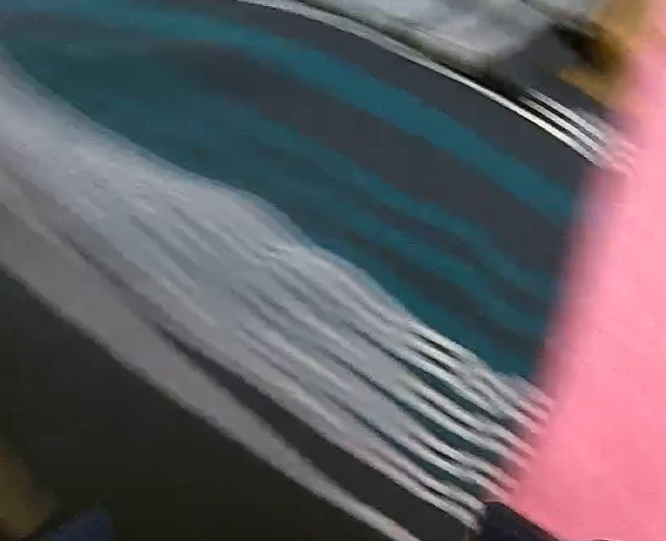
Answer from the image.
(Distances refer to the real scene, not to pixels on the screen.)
Please determine how far apart point x=629, y=362 and point x=502, y=303 are. Reply in plain English.
The straight-line distance between point x=629, y=362 and point x=502, y=303 is 6.4 centimetres.

Along the viewing direction, how far away is point x=608, y=332? Reply in plain English.
In this image, the depth of point x=608, y=332 is roughly 25.5 centimetres.

How far away from the viewer does point x=407, y=91 sit? Reply in plain English.
Point x=407, y=91 lies at roughly 32.6 centimetres from the camera.

Based on this photo, what's the distance between point x=608, y=332 and point x=599, y=60? Reply in plain English.
Between point x=608, y=332 and point x=599, y=60, the distance is 22.7 centimetres.

Depth reading at point x=641, y=78? Reply in plain English.
The distance from the camera to point x=641, y=78 is 39.4 centimetres.

